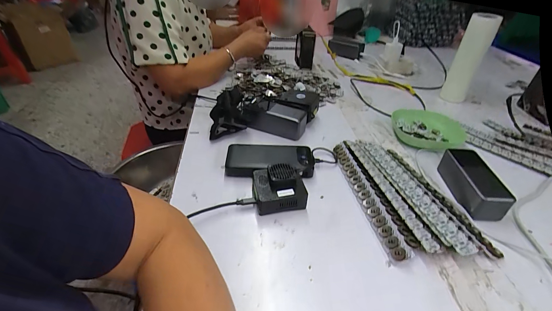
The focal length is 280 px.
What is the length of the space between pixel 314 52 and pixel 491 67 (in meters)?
0.728

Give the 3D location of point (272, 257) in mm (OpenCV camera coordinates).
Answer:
(-5, 138, 378)

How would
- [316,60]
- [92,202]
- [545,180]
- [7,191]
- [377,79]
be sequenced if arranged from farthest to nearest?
[316,60], [377,79], [545,180], [92,202], [7,191]

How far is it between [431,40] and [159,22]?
120.1cm

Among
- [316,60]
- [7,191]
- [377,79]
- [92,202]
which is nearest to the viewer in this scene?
[7,191]

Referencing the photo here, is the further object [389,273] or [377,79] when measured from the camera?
[377,79]

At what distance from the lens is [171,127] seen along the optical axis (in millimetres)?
899

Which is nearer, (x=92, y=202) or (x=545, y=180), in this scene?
(x=92, y=202)

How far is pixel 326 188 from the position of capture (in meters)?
0.489

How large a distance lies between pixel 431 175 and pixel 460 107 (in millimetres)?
383

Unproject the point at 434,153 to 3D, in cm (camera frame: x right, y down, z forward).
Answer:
(33.3, -0.4, 58.7)

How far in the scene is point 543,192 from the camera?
0.513m

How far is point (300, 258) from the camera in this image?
0.377 m

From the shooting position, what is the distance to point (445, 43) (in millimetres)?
1314

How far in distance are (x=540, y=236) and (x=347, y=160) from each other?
1.018 feet

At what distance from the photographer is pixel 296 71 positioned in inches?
35.64

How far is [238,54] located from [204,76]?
0.563 feet

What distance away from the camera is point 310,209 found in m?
0.447

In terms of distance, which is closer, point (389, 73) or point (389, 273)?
point (389, 273)

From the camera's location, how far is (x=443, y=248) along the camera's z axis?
392 mm

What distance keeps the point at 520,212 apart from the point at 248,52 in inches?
31.15

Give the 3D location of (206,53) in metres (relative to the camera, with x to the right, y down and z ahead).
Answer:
(-0.201, -0.294, 0.807)

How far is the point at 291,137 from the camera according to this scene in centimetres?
60.2
